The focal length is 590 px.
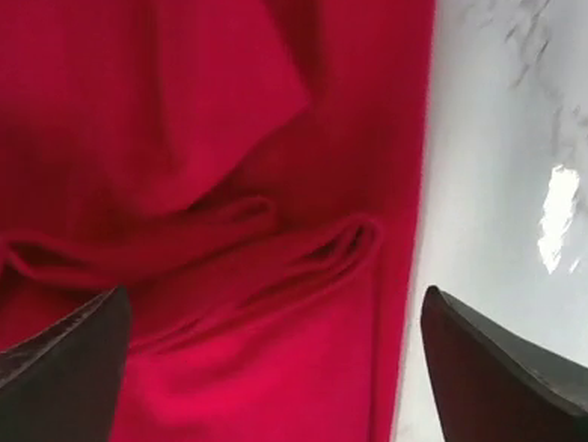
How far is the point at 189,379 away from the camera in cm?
22.3

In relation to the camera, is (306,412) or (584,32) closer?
(584,32)

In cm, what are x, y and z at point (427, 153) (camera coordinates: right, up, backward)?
(4.3, 2.2, -19.0)

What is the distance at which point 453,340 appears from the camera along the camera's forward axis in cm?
12.5

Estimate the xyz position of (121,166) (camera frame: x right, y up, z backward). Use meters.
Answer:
(-0.060, 0.019, -0.204)

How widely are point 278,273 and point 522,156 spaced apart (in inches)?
3.42

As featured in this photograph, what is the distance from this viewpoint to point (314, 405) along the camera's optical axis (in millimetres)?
220

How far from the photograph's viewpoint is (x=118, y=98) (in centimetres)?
20.1

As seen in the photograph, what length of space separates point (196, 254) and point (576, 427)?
0.495 ft

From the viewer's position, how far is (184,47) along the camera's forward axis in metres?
0.179

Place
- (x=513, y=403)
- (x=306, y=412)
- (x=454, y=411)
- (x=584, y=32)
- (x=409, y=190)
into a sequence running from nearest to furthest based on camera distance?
(x=513, y=403) → (x=454, y=411) → (x=584, y=32) → (x=409, y=190) → (x=306, y=412)

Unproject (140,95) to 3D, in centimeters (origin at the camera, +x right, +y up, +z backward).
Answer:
(-5.2, 4.2, -19.8)

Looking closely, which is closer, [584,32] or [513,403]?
[513,403]

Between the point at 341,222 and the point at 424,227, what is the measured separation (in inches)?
1.10

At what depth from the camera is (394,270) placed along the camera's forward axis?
7.88 inches

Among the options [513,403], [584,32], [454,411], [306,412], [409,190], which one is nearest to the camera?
[513,403]

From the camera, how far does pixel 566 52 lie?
0.561 ft

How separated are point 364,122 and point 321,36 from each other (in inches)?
1.17

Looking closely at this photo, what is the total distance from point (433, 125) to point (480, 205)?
30 millimetres

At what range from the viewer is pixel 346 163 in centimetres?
19.4

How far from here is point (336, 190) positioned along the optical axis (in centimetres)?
19.7

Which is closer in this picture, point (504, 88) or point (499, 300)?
point (504, 88)

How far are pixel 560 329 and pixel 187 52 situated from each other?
150 millimetres
